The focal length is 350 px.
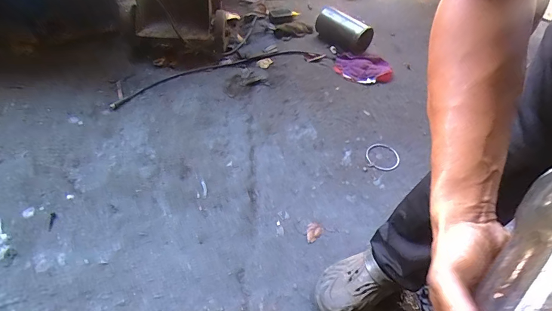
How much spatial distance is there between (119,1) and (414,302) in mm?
1702

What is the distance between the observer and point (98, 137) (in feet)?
3.329

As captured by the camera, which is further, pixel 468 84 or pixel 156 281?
pixel 156 281

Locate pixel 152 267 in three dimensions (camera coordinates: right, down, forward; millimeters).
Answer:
(-279, 252, 782)

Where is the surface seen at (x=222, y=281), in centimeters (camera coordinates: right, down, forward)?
(-11.9, 28.0, 77.4)

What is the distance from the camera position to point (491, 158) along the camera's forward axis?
1.004ft

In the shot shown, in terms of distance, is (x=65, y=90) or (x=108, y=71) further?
(x=108, y=71)

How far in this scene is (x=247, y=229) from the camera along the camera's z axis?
2.816ft

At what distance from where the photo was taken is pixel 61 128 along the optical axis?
1019mm

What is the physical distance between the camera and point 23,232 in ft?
2.650

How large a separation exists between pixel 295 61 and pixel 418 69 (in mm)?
461

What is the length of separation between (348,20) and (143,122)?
817 millimetres

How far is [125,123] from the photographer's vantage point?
3.451ft

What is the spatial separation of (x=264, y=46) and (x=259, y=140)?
18.45 inches

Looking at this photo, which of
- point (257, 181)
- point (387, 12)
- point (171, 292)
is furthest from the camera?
point (387, 12)

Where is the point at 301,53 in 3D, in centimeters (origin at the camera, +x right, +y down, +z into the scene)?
(10.0, -39.2, 133.6)

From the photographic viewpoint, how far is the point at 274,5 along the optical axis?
1.521 meters

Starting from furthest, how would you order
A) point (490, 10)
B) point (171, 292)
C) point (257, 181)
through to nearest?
1. point (257, 181)
2. point (171, 292)
3. point (490, 10)

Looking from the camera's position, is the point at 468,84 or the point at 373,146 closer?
the point at 468,84

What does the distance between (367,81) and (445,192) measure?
3.329ft

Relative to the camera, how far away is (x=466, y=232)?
0.285m

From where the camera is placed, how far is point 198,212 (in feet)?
2.879

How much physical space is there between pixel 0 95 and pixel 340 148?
3.455 ft
